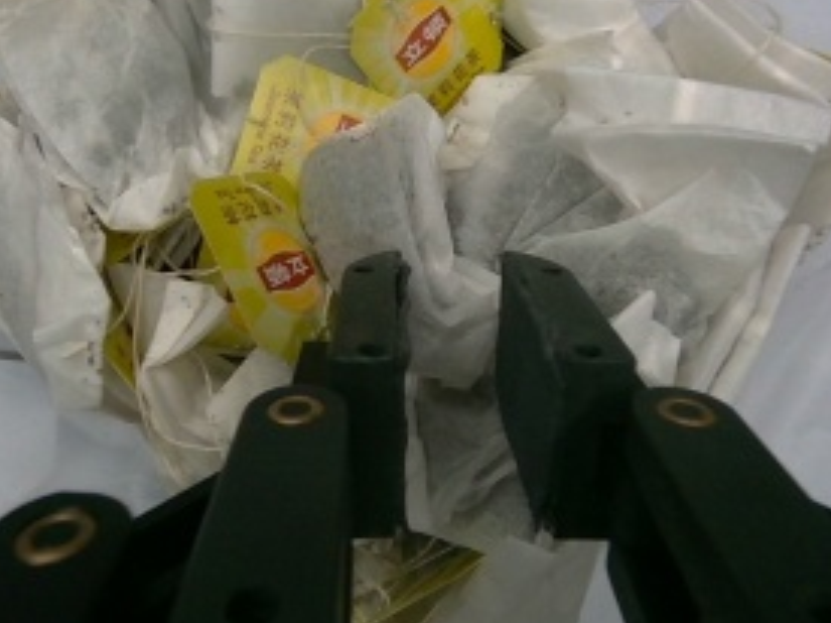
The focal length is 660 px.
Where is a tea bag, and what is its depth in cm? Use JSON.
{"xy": [370, 173], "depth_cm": 9.7}
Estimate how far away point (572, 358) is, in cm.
7.1
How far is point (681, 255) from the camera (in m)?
0.105
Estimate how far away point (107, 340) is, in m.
0.117
